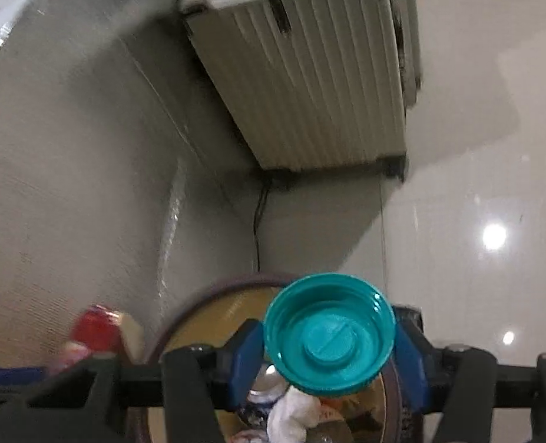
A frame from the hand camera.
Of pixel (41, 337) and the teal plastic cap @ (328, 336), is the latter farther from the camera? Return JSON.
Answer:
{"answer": false}
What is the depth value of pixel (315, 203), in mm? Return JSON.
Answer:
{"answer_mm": 1031}
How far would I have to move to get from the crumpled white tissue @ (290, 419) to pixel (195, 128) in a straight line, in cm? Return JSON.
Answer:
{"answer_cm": 52.7}
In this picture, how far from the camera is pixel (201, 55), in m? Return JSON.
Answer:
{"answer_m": 0.730}
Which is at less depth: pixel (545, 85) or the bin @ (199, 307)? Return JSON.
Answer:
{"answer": "bin @ (199, 307)"}
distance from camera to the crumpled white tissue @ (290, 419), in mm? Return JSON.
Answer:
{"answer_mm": 411}
